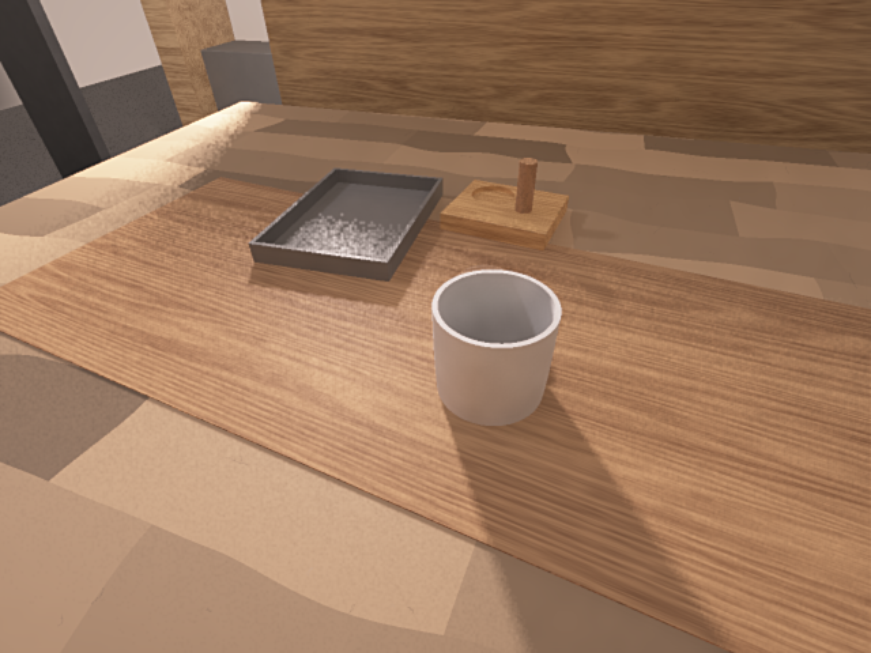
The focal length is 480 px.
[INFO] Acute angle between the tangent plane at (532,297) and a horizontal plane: 90°
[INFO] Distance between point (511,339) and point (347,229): 0.189 meters
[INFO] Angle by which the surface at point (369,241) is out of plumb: 90°
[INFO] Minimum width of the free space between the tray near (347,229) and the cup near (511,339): 0.088 meters
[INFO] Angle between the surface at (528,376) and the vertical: 1°
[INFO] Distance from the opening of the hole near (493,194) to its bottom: 0.005 meters
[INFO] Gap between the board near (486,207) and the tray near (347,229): 0.015 meters
